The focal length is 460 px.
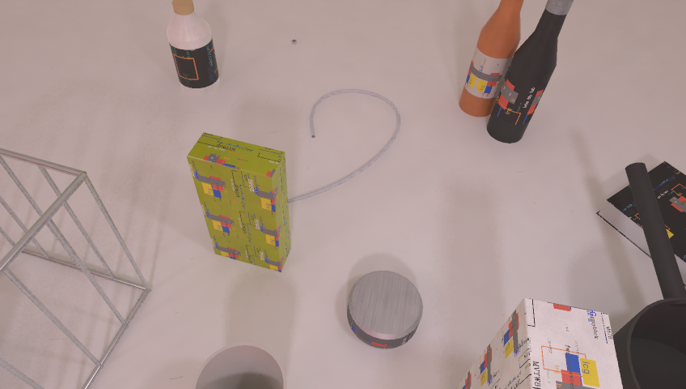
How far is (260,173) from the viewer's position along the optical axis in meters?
0.445

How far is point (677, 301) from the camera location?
0.477 metres

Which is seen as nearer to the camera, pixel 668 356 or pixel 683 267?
pixel 668 356

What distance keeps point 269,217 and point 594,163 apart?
53.9 centimetres

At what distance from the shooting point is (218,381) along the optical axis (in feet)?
1.426

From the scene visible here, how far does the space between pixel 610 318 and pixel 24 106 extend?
2.974 feet

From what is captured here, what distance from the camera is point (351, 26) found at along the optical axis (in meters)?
0.953

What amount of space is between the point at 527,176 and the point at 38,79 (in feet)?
2.700

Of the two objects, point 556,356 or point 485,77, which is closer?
point 556,356

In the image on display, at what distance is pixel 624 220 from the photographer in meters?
0.636

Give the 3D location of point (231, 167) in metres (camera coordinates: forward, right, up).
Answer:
(0.448, -0.107, 0.026)

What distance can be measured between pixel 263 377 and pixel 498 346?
0.225 m

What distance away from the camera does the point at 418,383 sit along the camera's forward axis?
1.646 feet

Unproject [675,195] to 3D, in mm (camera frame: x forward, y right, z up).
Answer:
(656, 471, -2)

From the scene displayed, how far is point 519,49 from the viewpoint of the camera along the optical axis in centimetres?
66.0

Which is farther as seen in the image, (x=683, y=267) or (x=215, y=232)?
(x=683, y=267)

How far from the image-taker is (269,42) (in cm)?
90.0

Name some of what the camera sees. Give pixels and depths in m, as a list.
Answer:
- box [243,199]: 0.483 m
- can [384,309]: 0.517 m
- bottle [192,50]: 0.722 m
